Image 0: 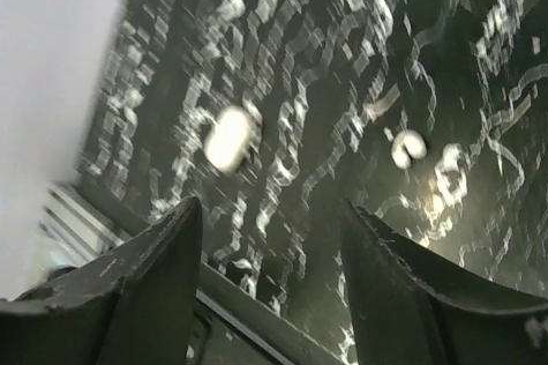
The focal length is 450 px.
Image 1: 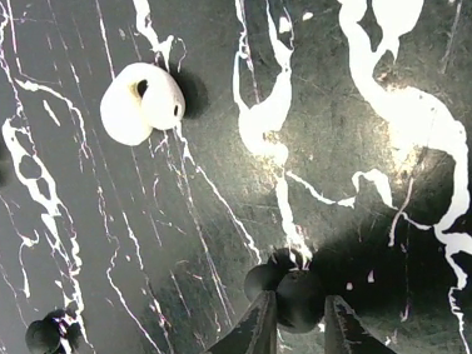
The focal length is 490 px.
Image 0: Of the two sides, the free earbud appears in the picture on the right.
